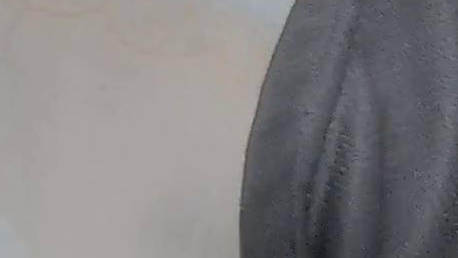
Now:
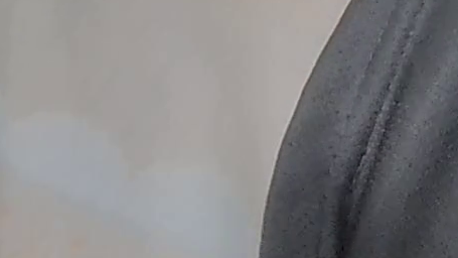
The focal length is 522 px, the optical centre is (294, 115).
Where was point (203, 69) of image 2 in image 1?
[0, 99]
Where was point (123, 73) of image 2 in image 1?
out of view
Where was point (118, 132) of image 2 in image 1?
out of view
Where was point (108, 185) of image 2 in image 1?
out of view
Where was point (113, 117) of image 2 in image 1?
out of view
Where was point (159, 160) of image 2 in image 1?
out of view
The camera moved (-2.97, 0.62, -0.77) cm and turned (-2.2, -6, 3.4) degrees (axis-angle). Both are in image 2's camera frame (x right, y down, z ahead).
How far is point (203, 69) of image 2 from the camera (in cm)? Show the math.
Match in image 1: (0, 99)
Lens distortion: too large to triangulate
Estimated depth ≈ 11.0 cm
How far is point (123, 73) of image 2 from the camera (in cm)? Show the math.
Match in image 1: out of view, so can't triangulate
Estimated depth ≈ 10.9 cm
